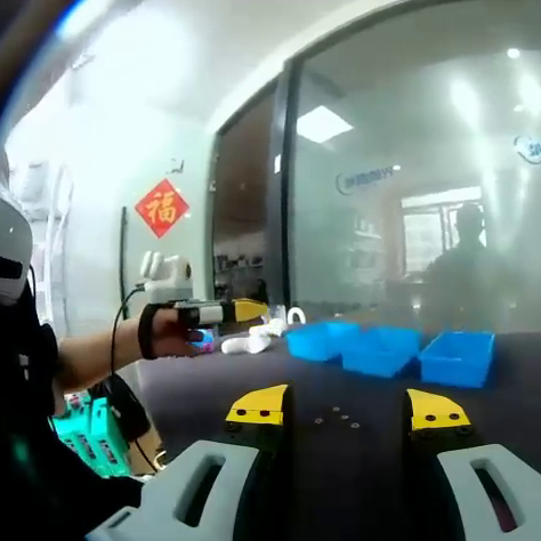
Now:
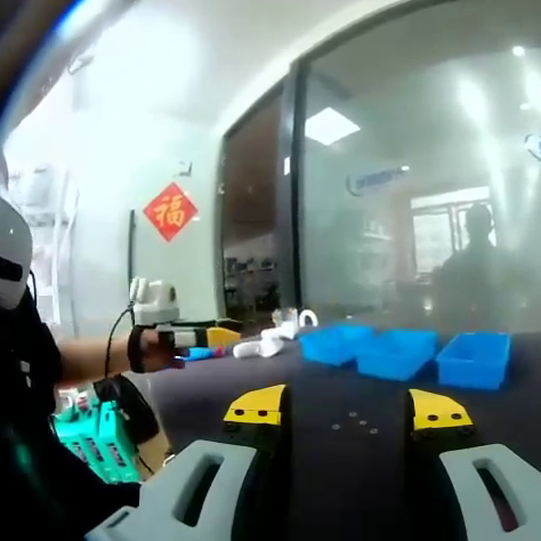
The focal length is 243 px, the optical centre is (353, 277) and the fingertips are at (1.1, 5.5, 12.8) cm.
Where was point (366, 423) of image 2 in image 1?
[347, 418]
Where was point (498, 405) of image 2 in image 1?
[488, 404]
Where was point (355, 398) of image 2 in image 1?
[344, 396]
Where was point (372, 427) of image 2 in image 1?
[353, 421]
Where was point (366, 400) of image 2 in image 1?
[356, 397]
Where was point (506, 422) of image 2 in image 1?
[497, 421]
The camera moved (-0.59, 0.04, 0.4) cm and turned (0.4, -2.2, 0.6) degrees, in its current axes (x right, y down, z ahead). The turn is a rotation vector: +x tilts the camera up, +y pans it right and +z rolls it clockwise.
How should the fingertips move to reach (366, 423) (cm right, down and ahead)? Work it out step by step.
Match in image 1: (347, 418)
Lens distortion: too large to triangulate
Depth ≈ 27.3 cm
Right of the camera ≈ 1.6 cm
Down from the camera ≈ 19.0 cm
From the fingertips = (right, down, depth) − fingertips = (1.6, 19.0, 27.3) − (1.1, 5.5, 12.8) = (0.5, 13.5, 14.5) cm
If I closed now, would that point be between the fingertips? no
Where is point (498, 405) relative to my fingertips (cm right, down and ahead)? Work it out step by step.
Match in image 1: (488, 404)
Lens distortion: too large to triangulate
Depth ≈ 25.8 cm
Right of the camera ≈ 20.1 cm
Down from the camera ≈ 17.9 cm
From the fingertips = (right, down, depth) − fingertips = (20.1, 17.9, 25.8) − (1.1, 5.5, 12.8) = (19.0, 12.4, 13.0) cm
If I closed now, would that point be between the fingertips? no
